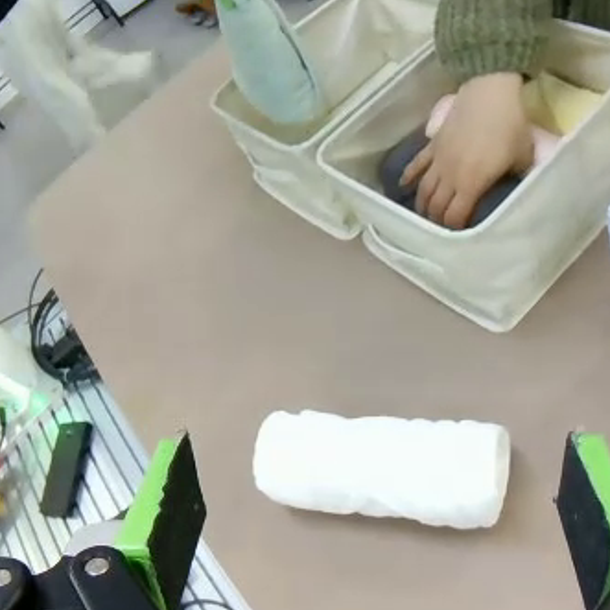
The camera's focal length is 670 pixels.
1. Width across the white roll at column 435, row 474, please.
around 8.2 cm
